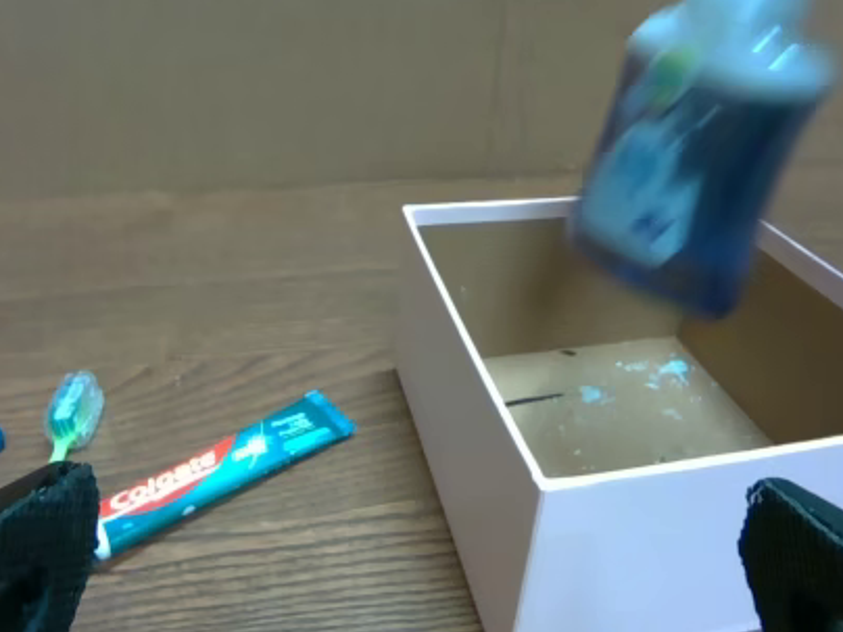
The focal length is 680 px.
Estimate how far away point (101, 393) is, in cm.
34.9
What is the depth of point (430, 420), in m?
0.315
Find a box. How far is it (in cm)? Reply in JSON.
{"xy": [672, 407], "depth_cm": 37.4}
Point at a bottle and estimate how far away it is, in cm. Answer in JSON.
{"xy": [729, 76], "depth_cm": 23.0}
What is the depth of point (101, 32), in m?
0.516
